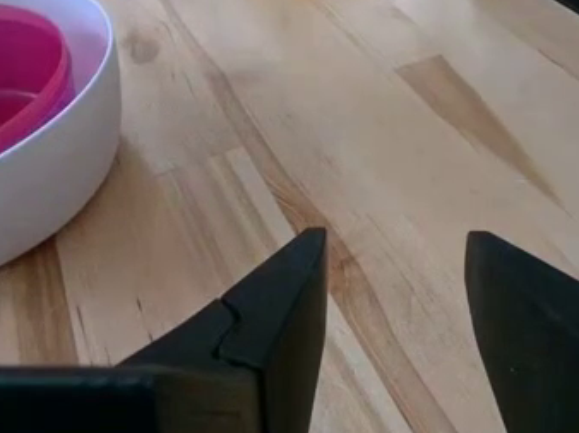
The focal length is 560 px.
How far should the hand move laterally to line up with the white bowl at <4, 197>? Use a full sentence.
Laterally, the white bowl at <4, 197> lies away from the gripper tips by 0.131 m to the left.
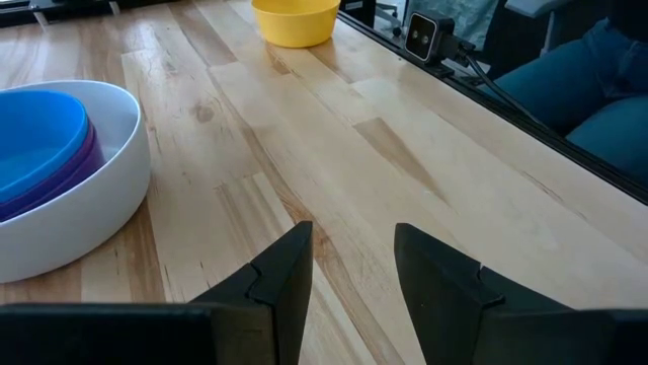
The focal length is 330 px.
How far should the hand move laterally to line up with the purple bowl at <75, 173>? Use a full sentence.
Laterally, the purple bowl at <75, 173> lies away from the gripper tips by 0.162 m to the left.
